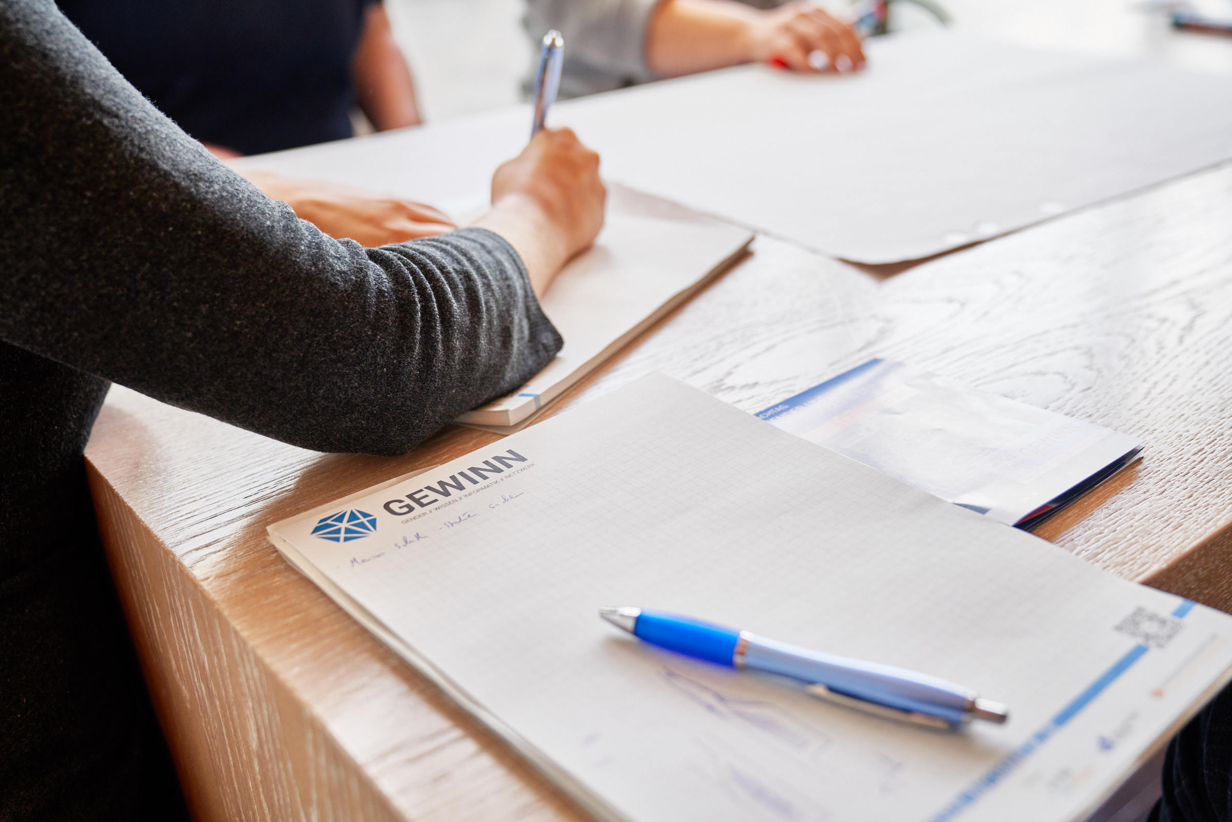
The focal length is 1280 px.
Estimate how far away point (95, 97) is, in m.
0.445
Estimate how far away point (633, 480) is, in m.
0.516
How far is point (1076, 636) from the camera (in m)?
0.429
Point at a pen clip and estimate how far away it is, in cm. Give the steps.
Pixel: (879, 707)
Endpoints: (805, 689), (955, 727)
Size in the image = sqrt((955 - 805)^2 + (727 - 689)^2) = 155 px
True size ≈ 4.9 cm
Depth = focal length * true size / size in the image = 1280 * 4.9 / 155 = 40.5 cm
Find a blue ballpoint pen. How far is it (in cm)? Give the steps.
Pixel: (813, 670)
Endpoints: (599, 611), (1005, 719)
Size in the image = sqrt((1005 - 599)^2 + (719 - 611)^2) = 420 px
True size ≈ 13.5 cm
Depth = focal length * true size / size in the image = 1280 * 13.5 / 420 = 41.1 cm
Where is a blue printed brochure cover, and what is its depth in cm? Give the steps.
Pixel: (958, 440)
Endpoints: (758, 414), (1113, 473)
Size in the image = sqrt((1113 - 758)^2 + (473 - 414)^2) = 360 px
True size ≈ 15.1 cm
Depth = focal length * true size / size in the image = 1280 * 15.1 / 360 = 53.7 cm
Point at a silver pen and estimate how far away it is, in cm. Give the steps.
Pixel: (547, 77)
Endpoints: (534, 136), (556, 30)
Size in the image = sqrt((556 - 534)^2 + (136 - 30)^2) = 108 px
True size ≈ 6.7 cm
Depth = focal length * true size / size in the image = 1280 * 6.7 / 108 = 79.4 cm
